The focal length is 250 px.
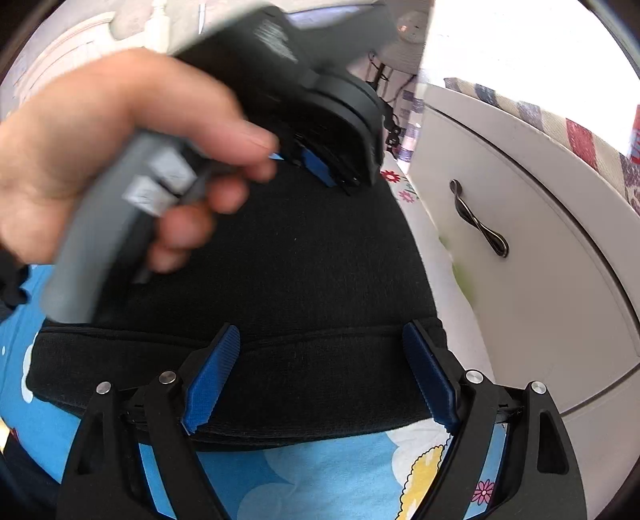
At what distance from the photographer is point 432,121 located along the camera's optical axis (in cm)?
29.5

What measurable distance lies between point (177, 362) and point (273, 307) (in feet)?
0.19

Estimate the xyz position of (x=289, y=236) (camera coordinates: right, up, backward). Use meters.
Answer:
(-0.019, 0.018, -0.148)

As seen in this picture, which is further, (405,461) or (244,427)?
(405,461)

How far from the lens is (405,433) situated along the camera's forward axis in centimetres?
13.4

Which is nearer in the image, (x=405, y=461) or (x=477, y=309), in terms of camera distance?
(x=405, y=461)

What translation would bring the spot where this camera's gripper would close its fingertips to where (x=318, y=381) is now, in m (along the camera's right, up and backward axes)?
(-0.003, -0.013, 0.032)

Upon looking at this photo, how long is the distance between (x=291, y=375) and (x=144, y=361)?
76 mm

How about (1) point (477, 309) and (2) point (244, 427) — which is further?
(1) point (477, 309)

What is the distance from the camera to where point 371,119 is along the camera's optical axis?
3.41 inches

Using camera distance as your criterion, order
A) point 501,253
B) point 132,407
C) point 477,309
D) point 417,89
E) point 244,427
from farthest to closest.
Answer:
point 417,89
point 477,309
point 501,253
point 244,427
point 132,407

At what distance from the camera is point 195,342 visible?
4.14 inches

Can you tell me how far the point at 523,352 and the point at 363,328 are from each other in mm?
146

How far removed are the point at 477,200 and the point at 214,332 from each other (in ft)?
0.86

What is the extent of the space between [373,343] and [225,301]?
0.252 ft

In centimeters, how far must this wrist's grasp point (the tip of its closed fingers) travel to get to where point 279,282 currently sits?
3.6

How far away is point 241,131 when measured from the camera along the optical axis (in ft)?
0.21

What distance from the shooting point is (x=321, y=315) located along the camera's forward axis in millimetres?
119

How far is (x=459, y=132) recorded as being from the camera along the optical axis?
0.23 m

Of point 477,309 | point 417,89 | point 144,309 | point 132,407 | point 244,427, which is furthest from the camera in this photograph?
point 417,89

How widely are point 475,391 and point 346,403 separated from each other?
2.06 inches

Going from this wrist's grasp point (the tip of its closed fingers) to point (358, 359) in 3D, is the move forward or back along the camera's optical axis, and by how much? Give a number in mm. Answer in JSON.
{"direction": "back", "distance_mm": 24}

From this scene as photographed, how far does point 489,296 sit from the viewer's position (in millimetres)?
193

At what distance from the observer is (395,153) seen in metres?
0.57

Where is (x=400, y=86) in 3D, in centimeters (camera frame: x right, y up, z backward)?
(22.7, 51.9, -54.8)

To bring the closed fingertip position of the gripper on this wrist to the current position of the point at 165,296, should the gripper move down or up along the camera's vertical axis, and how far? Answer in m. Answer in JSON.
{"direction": "up", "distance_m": 0.019}

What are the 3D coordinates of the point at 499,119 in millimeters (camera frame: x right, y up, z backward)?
(167, 137, -156)
